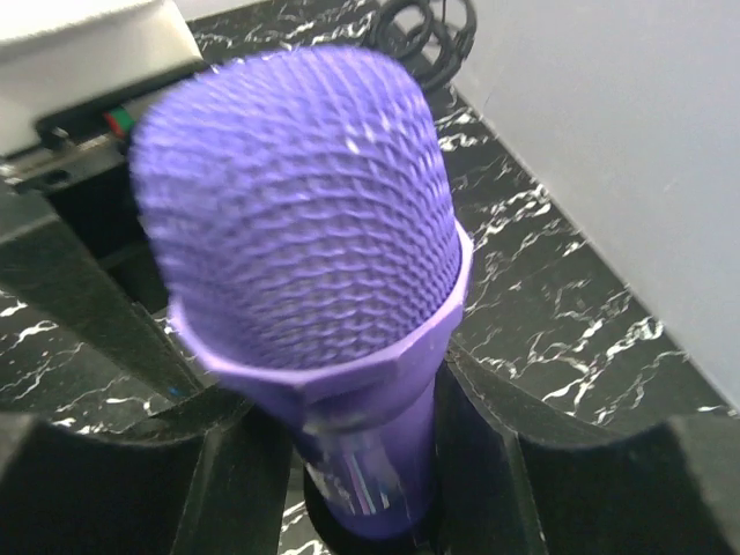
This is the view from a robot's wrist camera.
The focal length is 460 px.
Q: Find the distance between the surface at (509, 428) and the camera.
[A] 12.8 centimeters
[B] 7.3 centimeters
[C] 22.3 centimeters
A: B
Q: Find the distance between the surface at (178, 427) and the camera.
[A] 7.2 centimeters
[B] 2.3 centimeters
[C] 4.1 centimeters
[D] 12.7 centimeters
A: A
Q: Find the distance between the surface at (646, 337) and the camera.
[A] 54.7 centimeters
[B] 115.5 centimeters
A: A
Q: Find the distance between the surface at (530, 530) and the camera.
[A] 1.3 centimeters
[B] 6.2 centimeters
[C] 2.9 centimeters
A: B
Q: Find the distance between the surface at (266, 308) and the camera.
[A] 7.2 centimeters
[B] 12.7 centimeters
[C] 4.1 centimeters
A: A
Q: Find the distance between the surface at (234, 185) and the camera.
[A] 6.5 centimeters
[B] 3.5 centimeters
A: A
